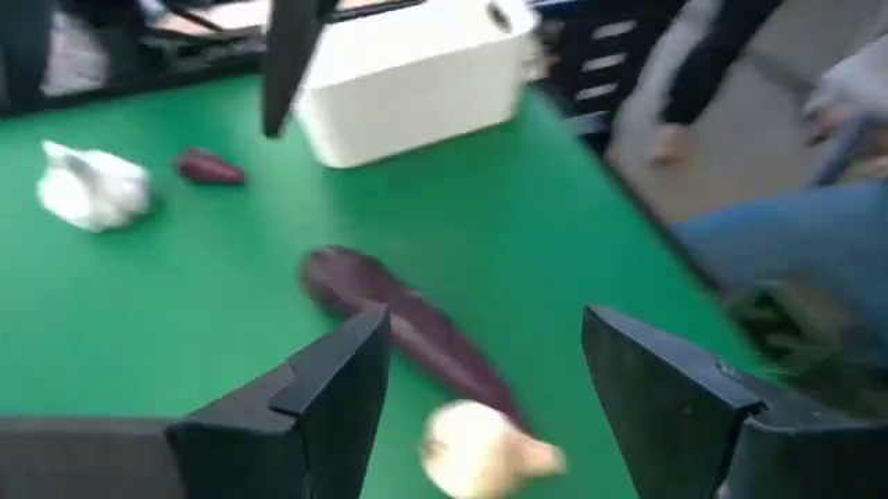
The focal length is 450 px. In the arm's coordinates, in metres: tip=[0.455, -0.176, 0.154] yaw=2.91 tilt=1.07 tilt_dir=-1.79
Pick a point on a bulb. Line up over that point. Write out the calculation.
Bulb: at (486, 447)
Where the gripper would land: (477, 466)
Error right in the picture: about 0.004 m
Error up in the picture: about 0.008 m
Picture right, in the arm's axes = (cos(yaw), sin(yaw)) = (cos(2.91), sin(2.91)) = (-0.973, 0.230)
Picture up, in the arm's axes = (-sin(yaw), cos(yaw)) = (-0.230, -0.973)
Move = error right * picture right + error up * picture up = 0.004 * (-0.973, 0.230) + 0.008 * (-0.230, -0.973) = (-0.006, -0.007) m
New position = tip + move = (0.455, -0.176) + (-0.006, -0.007) = (0.449, -0.183) m
Length of the move = sqrt((-0.006)^2 + (-0.007)^2) = 0.009 m
Lined up before moving (within 0.02 m)? 0.009 < 0.02, so yes
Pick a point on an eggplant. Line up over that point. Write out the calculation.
Eggplant: at (418, 330)
Where the gripper would land: (477, 466)
Error right in the picture: about -0.028 m
Error up in the picture: about 0.071 m
Picture right, in the arm's axes = (cos(yaw), sin(yaw)) = (cos(2.91), sin(2.91)) = (-0.973, 0.230)
Picture up, in the arm's axes = (-sin(yaw), cos(yaw)) = (-0.230, -0.973)
Move = error right * picture right + error up * picture up = -0.028 * (-0.973, 0.230) + 0.071 * (-0.230, -0.973) = (0.011, -0.076) m
New position = tip + move = (0.455, -0.176) + (0.011, -0.076) = (0.466, -0.252) m
Length of the move = sqrt(0.011^2 + (-0.076)^2) = 0.077 m
Lined up before moving (within 0.02 m)? 0.077 >= 0.02, so no
